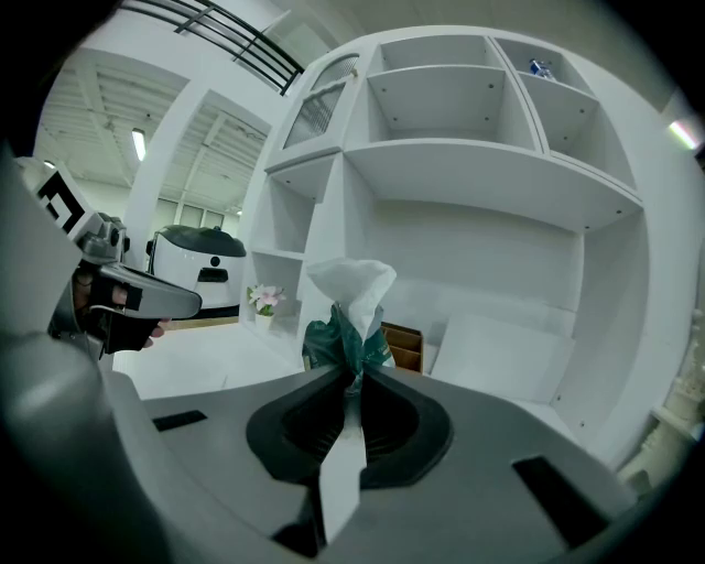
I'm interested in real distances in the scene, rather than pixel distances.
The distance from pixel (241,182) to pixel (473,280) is 401.9 centimeters.
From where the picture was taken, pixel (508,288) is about 36.9 centimeters away.
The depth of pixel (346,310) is 10.5 centimeters.
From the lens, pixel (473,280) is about 42.0 centimeters away.
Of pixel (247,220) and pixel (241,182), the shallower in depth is pixel (247,220).
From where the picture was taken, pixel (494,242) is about 39.0 centimeters away.
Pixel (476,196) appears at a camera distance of 34.8 centimeters.
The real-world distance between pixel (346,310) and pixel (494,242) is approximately 51.5 centimeters.
